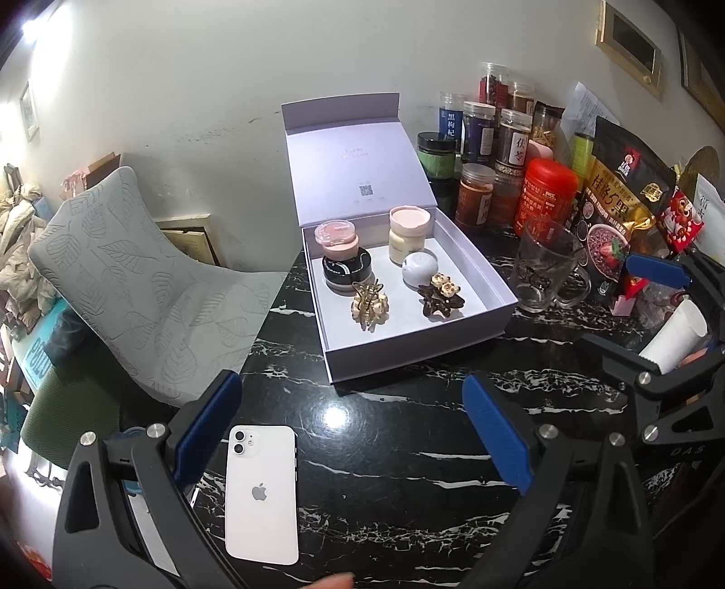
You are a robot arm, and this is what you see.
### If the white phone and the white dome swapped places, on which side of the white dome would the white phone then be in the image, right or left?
right

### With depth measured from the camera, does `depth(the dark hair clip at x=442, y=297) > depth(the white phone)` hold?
yes

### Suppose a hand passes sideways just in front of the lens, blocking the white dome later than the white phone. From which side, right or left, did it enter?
left

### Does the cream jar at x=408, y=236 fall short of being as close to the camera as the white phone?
yes

